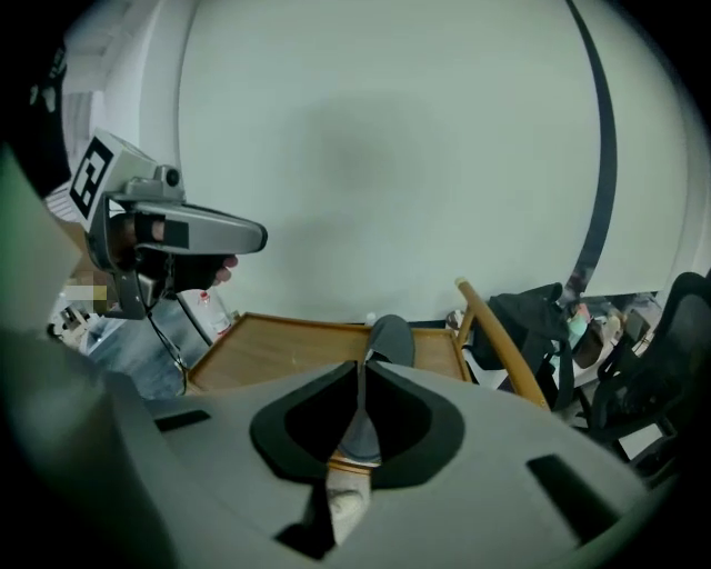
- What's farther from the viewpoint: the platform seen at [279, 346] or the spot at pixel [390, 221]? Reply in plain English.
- Probably the spot at pixel [390, 221].
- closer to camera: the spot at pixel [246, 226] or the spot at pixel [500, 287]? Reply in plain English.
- Should be the spot at pixel [246, 226].
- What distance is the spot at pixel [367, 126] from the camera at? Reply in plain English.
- Close to 14.4 in.
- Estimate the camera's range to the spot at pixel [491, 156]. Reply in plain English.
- Approximately 13.5 in.
